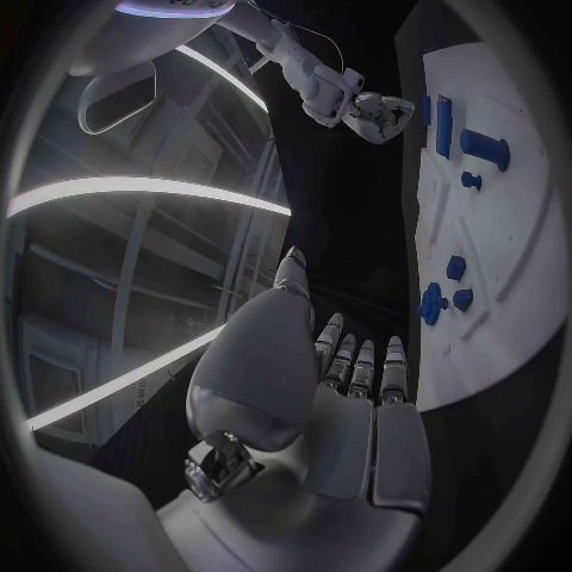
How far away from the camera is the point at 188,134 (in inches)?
63.27

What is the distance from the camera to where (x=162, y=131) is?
132.5 centimetres

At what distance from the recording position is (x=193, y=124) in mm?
1605
